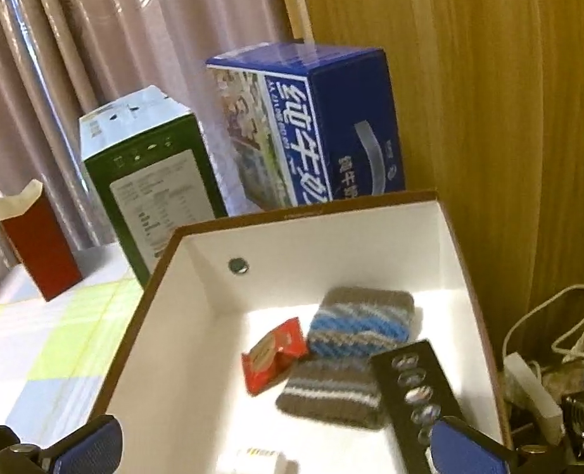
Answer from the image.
What's the distance to pixel x=149, y=61 from the camera position? (in centimeters) Reply in plain English.
Answer: Looks like 131.0 centimetres.
Pixel x=439, y=245 and pixel x=37, y=328: which of them is farther from the lens? Reply in plain English.
Answer: Pixel x=37, y=328 is further.
Kindly provide the distance between pixel x=149, y=61 and pixel x=122, y=223. (in centimeters) Reply in plain English.
Answer: Around 100.6 centimetres.
Okay, pixel x=510, y=305 versus pixel x=444, y=33: which one's closer to the camera? Reply in plain English.
Answer: It looks like pixel x=444, y=33 is nearer.
Calculate the distance from pixel x=510, y=305 to pixel x=439, y=245. (in centimeters) Reply in plain English.
Answer: Straight line: 42.7 centimetres.
Could you work out the distance between pixel x=37, y=328 and pixel x=444, y=33? (in centimeters) Reply in plain English.
Answer: Around 64.9 centimetres, point to point.
does pixel x=122, y=223 exceed 100 centimetres in distance from the camera
(yes/no)
Answer: no
How far from the camera would you say pixel x=355, y=26 is? (in centimeters) Reply in plain English.
Answer: Pixel x=355, y=26 sits about 53.5 centimetres away.
